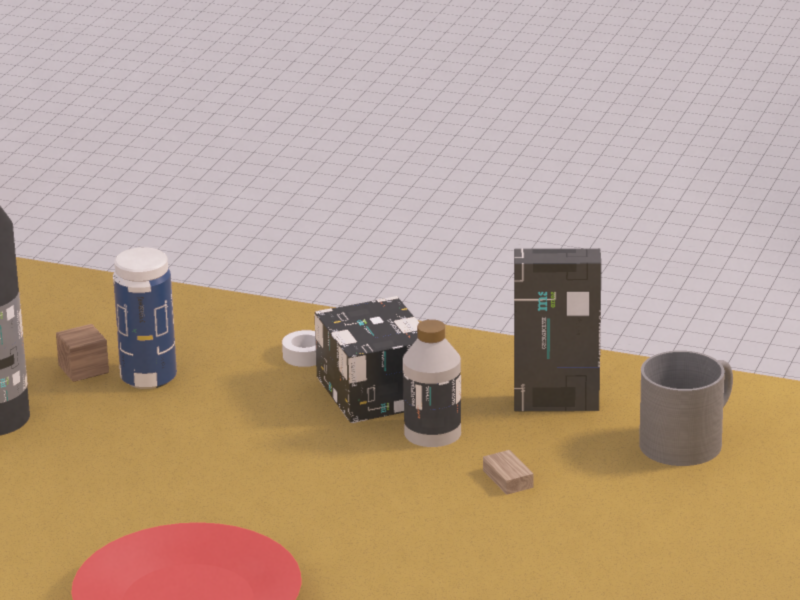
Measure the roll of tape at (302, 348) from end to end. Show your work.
Actual size: about 3.6 cm
Edges: (283, 350), (315, 347)
Size in the image = sqrt((315 - 283)^2 + (350 - 347)^2) = 32 px
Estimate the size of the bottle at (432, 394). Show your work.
Actual size: about 14.0 cm
Edges: (432, 319), (432, 446)
Size in the image = 446 - 319 = 127 px
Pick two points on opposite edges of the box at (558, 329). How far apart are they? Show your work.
Actual size: about 9.3 cm
Edges: (514, 329), (600, 329)
Size in the image = 600 - 514 = 86 px
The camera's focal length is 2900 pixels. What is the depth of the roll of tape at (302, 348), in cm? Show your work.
Distance from the camera = focal length * actual size / size in the image = 2900 * 3.6 / 32 = 326.2 cm
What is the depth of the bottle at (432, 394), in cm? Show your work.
Distance from the camera = focal length * actual size / size in the image = 2900 * 14.0 / 127 = 319.7 cm
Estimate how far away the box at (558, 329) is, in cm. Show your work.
Distance from the camera = focal length * actual size / size in the image = 2900 * 9.3 / 86 = 313.6 cm
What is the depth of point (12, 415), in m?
3.167
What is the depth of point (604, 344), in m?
4.891
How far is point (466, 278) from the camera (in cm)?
511.7
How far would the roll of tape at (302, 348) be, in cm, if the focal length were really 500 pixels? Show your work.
Distance from the camera = focal length * actual size / size in the image = 500 * 3.6 / 32 = 56.2 cm
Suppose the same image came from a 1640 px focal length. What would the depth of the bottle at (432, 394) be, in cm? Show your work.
Distance from the camera = focal length * actual size / size in the image = 1640 * 14.0 / 127 = 180.8 cm
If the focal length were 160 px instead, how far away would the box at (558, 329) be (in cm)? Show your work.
Distance from the camera = focal length * actual size / size in the image = 160 * 9.3 / 86 = 17.3 cm
